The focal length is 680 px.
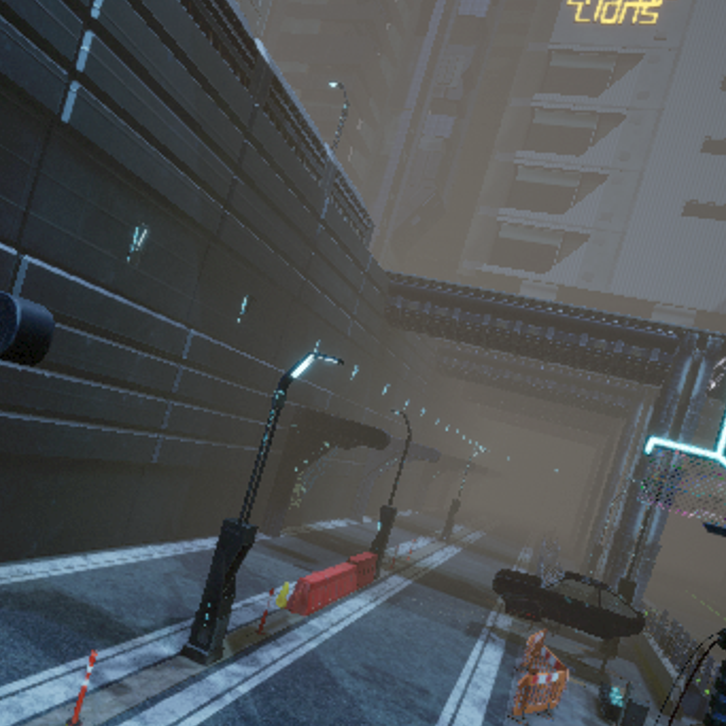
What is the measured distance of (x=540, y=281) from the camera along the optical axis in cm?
7095

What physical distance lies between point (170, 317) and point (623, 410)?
3395 cm

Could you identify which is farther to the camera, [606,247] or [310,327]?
[606,247]

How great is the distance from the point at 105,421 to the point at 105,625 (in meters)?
4.87

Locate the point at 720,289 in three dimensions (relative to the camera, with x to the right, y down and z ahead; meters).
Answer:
(31.47, -6.11, 67.43)

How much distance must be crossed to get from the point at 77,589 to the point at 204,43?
11850 mm

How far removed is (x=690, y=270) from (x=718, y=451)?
65.6 metres

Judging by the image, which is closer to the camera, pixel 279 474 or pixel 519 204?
pixel 279 474

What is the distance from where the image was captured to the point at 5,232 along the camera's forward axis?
36.5 ft

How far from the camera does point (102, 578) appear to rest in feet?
44.8

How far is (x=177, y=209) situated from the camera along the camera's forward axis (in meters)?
15.4

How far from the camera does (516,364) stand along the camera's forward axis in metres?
45.2

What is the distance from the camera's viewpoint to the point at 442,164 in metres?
71.7

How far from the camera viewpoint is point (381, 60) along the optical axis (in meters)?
66.7

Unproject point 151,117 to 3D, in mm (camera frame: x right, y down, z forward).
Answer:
(-4385, -4949, 13877)

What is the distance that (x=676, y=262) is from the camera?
6879 centimetres

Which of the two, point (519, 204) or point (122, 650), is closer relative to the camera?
point (122, 650)

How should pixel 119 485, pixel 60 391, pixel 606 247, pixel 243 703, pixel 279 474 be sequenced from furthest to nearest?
pixel 606 247 > pixel 279 474 > pixel 119 485 > pixel 60 391 > pixel 243 703

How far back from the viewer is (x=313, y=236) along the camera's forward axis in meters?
23.0

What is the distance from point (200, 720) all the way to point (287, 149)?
610 inches

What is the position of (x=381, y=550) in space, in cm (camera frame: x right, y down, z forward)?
(49, 632, 2241)

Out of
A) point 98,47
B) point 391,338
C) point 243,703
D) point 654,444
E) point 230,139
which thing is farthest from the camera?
point 391,338

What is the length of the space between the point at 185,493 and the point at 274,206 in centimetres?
873
